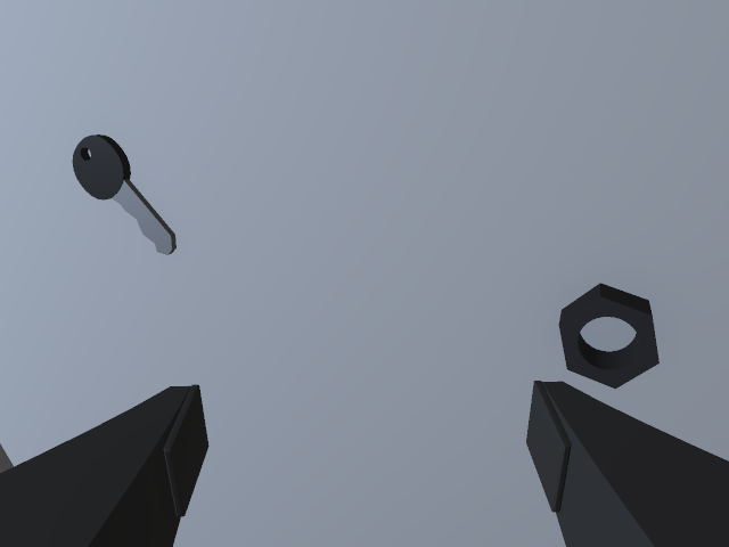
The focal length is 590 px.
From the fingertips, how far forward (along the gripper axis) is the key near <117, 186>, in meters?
0.093
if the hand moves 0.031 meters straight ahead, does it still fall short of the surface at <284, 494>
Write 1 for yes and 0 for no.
1
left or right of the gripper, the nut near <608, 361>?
right
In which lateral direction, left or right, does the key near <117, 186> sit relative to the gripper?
left
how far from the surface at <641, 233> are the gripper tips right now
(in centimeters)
7.7
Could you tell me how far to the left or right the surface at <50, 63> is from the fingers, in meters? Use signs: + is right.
-0.093
